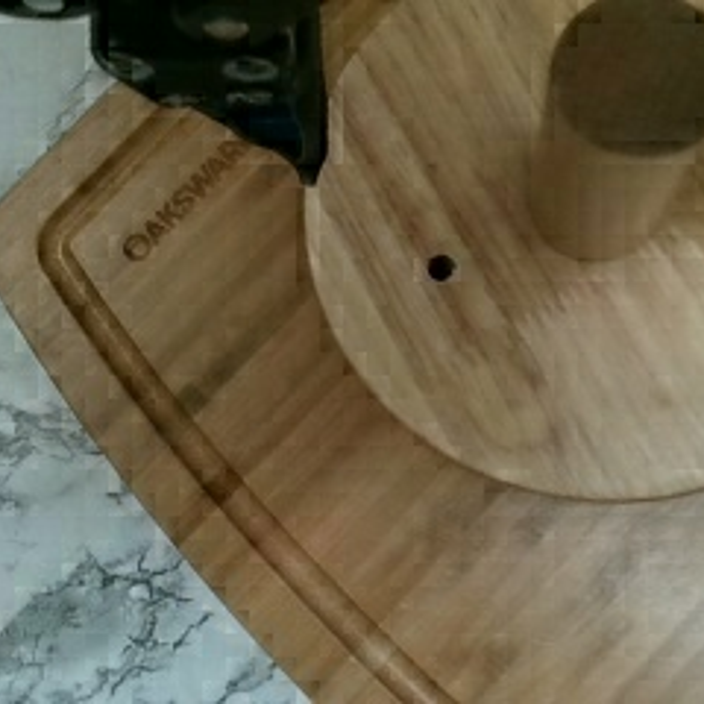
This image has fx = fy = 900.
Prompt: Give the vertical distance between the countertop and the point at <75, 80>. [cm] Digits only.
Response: 0.0

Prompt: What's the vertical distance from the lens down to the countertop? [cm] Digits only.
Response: 25.6

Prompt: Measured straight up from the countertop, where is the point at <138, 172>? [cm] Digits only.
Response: 2.0

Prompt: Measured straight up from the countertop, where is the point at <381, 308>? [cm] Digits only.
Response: 4.1

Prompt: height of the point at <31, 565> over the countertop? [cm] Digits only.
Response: 0.0

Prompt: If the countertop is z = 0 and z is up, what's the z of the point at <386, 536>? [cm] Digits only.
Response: 1.8

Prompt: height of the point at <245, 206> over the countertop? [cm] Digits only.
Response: 1.9

